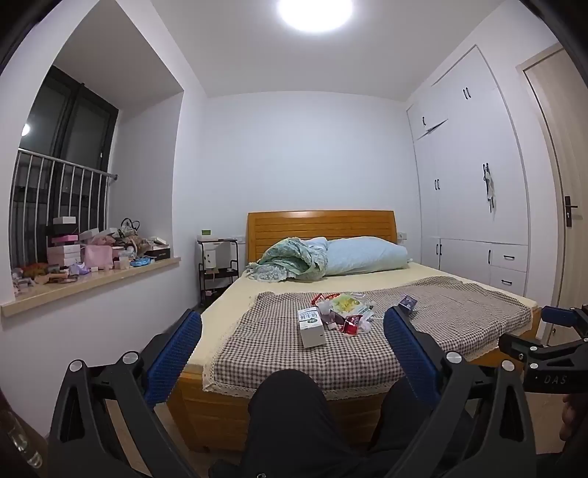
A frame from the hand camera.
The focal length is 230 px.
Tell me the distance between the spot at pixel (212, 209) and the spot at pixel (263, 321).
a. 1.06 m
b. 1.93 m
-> b
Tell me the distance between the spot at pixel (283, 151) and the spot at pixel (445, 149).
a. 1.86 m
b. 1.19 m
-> a
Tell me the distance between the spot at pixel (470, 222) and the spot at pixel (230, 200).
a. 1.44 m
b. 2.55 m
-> b
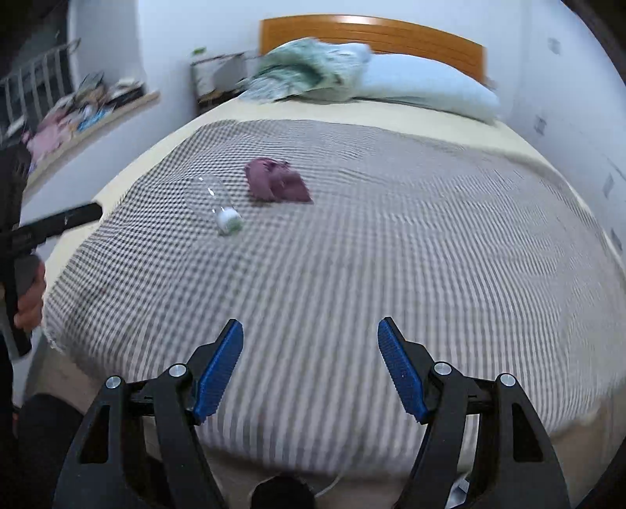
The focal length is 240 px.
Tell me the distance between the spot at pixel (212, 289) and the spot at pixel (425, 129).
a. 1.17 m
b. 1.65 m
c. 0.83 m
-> c
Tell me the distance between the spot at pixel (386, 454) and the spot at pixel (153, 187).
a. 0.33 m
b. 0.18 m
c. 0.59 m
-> c
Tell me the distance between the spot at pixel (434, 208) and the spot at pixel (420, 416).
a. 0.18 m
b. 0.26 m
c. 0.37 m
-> c
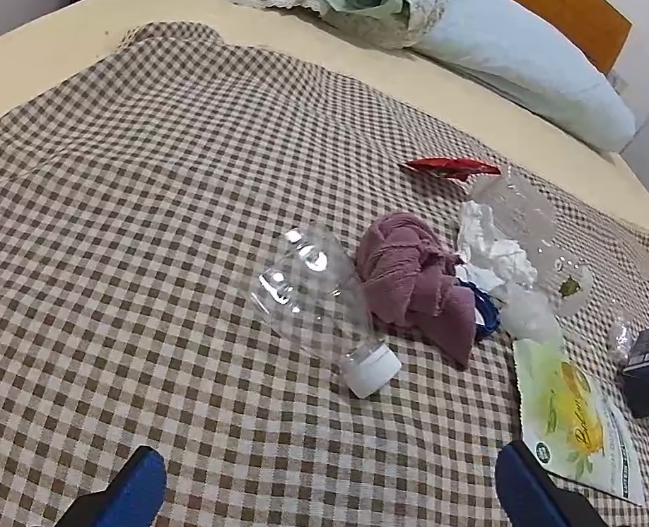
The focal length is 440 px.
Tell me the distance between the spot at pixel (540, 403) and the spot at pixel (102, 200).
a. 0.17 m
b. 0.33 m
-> b
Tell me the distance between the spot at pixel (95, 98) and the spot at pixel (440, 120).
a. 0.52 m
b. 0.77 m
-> a
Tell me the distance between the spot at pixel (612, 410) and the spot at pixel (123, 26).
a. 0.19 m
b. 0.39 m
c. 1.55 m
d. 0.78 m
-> d
